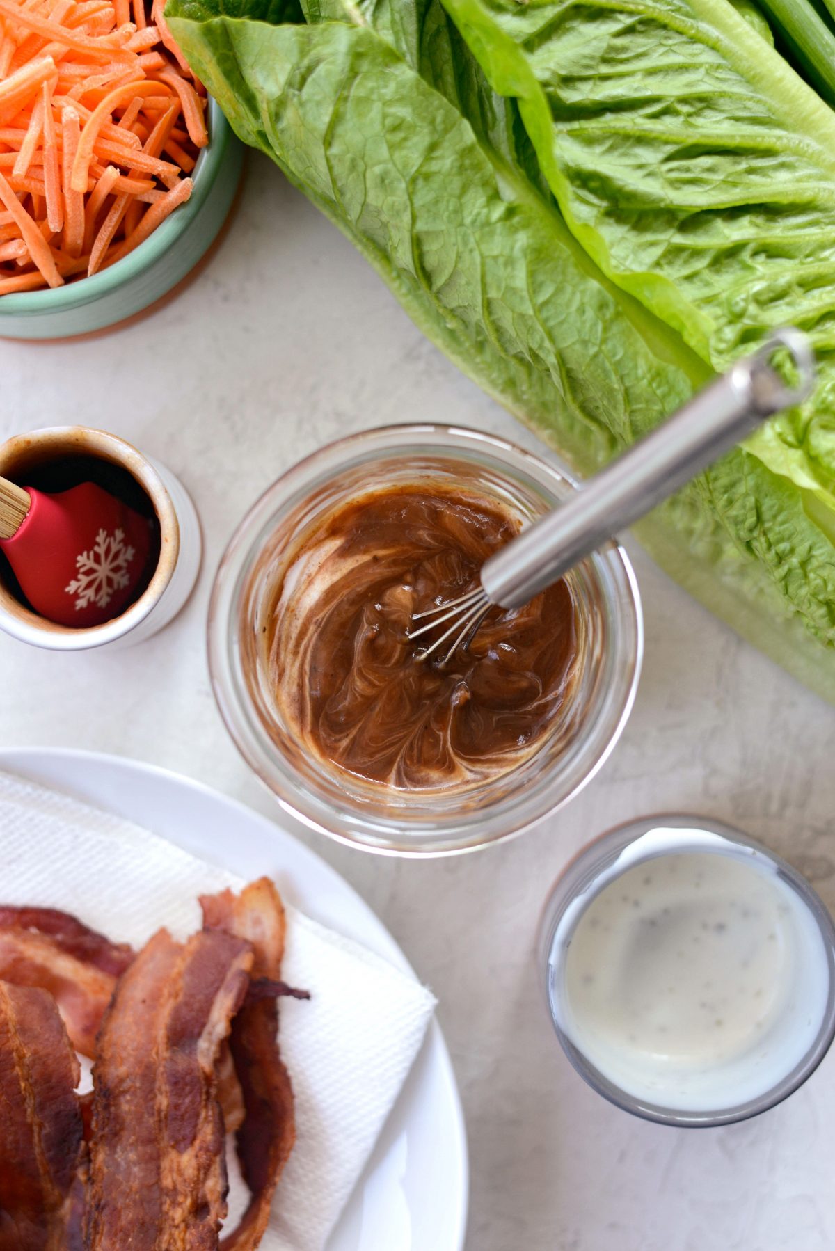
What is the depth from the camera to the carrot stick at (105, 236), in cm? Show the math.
Edge pixels: (125, 195), (88, 275)
Physical size across the line of sight ≈ 2.2 cm
Size in the image = sqrt((125 - 88)^2 + (275 - 195)^2) = 88 px
Focal length ≈ 2260 px
Distance = focal length * physical size / size in the image = 2260 * 2.2 / 88 = 56.5 cm
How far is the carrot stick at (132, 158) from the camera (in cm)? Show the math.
Edge pixels: (95, 144), (177, 177)
Physical size across the line of sight ≈ 2.2 cm
Size in the image = sqrt((177 - 95)^2 + (177 - 144)^2) = 88 px
Distance = focal length * physical size / size in the image = 2260 * 2.2 / 88 = 56.5 cm
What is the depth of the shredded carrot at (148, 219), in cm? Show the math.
Edge pixels: (102, 265), (192, 181)
Physical size across the line of sight ≈ 3.1 cm
Size in the image = sqrt((192 - 102)^2 + (265 - 181)^2) = 123 px
Distance = focal length * physical size / size in the image = 2260 * 3.1 / 123 = 57.0 cm
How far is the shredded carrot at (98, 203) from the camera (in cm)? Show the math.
Edge pixels: (114, 168), (82, 252)
Physical size across the line of sight ≈ 2.2 cm
Size in the image = sqrt((114 - 82)^2 + (252 - 168)^2) = 90 px
Distance = focal length * physical size / size in the image = 2260 * 2.2 / 90 = 55.2 cm
